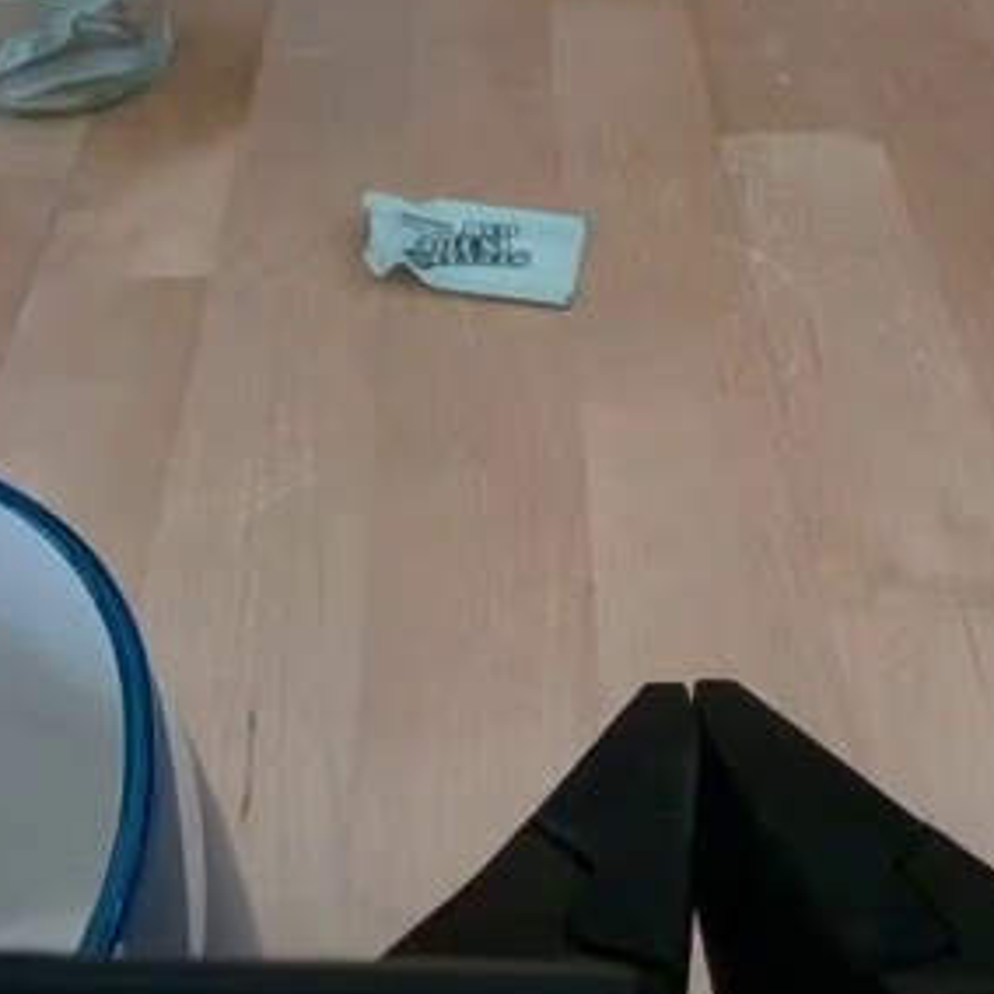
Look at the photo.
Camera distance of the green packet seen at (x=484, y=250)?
29.6 centimeters.

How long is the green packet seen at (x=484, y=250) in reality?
5.6 centimeters.

